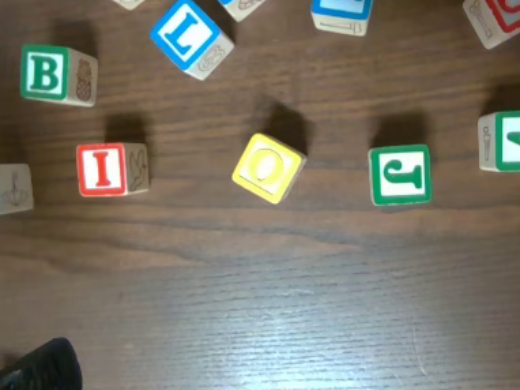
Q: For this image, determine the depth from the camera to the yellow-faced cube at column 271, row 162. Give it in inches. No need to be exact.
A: 9 inches
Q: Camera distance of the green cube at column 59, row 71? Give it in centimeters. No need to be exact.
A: 25 centimeters
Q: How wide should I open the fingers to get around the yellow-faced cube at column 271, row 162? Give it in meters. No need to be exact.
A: 0.03 meters
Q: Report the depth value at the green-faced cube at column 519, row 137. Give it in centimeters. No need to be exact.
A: 22 centimeters
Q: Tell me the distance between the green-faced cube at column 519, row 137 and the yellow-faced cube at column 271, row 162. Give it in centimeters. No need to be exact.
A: 13 centimeters
